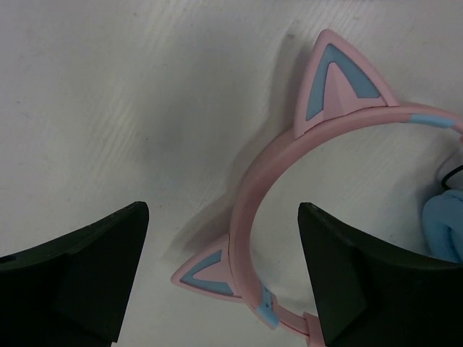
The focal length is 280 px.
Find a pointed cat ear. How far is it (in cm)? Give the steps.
Pixel: (341, 83)
Opposite edges: (319, 35), (344, 114)
Apparent size = sqrt((344 - 319)^2 + (114 - 35)^2) = 83 px
True size ≈ 4.0 cm
Depth = focal length * true size / apparent size = 280 * 4.0 / 83 = 13.5 cm
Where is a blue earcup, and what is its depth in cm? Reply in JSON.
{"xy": [443, 212], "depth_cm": 17.7}
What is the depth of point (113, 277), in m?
0.11
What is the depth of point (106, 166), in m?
0.17
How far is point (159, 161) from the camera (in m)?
0.17
